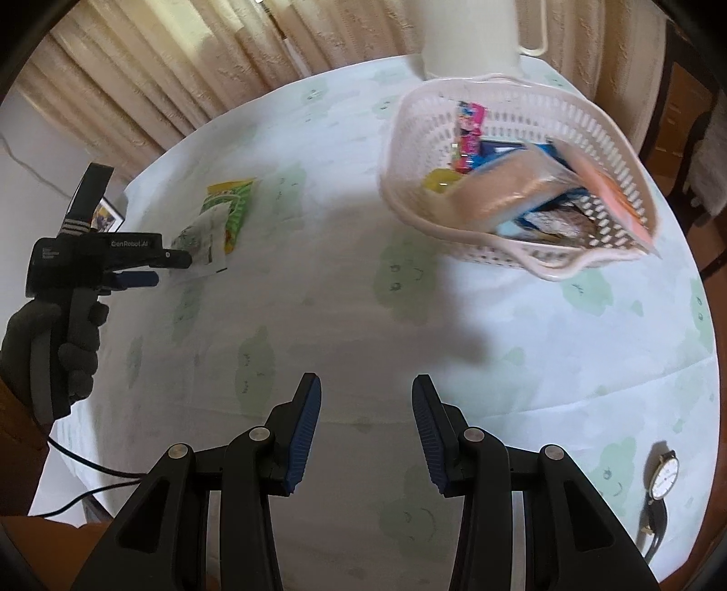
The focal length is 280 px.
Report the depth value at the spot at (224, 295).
The camera is 24.0 cm from the spot at (224, 295).
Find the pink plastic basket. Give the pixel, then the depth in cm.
(535, 264), 9.4 cm
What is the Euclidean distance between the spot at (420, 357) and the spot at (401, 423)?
About 4.2 cm.
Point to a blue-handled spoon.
I'd need a view that shows the blue-handled spoon, and this one doesn't.
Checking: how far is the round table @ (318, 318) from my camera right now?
The depth is 20.0 cm.
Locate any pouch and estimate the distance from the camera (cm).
(205, 236), 25.8 cm
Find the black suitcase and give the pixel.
The camera can't see the black suitcase from here.
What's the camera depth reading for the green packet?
The green packet sits about 25.6 cm away.
